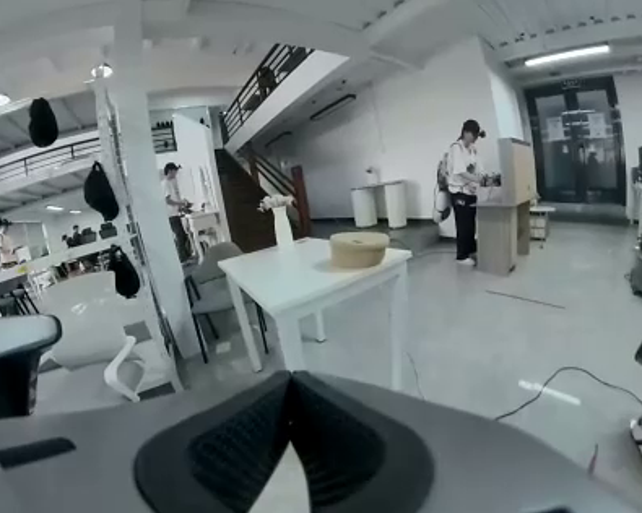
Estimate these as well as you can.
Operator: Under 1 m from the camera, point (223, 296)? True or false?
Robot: false
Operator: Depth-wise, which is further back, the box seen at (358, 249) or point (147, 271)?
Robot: point (147, 271)
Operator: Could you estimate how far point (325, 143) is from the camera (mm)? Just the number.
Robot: 4896
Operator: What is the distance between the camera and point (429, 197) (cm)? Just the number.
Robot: 357.8
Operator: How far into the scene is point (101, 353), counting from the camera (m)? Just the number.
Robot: 0.835
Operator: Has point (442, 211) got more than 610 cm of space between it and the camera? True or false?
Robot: false
